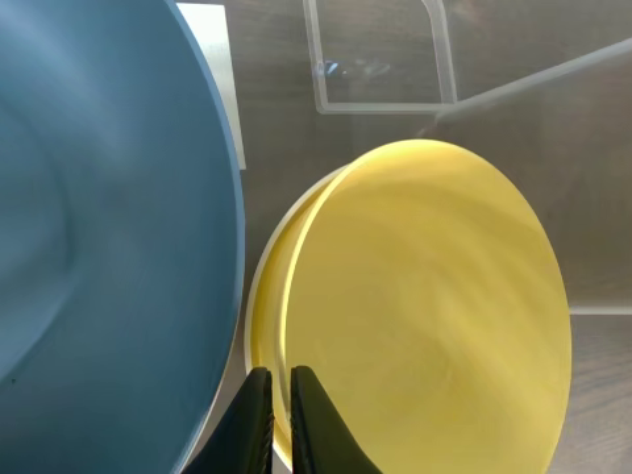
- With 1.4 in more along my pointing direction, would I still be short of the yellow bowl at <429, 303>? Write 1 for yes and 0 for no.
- 1
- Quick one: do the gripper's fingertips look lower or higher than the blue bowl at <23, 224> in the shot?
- lower
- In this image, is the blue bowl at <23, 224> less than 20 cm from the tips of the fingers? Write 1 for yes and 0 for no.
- 1
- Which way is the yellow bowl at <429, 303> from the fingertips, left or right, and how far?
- right by 2.1 in
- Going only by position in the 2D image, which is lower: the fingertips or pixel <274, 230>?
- the fingertips
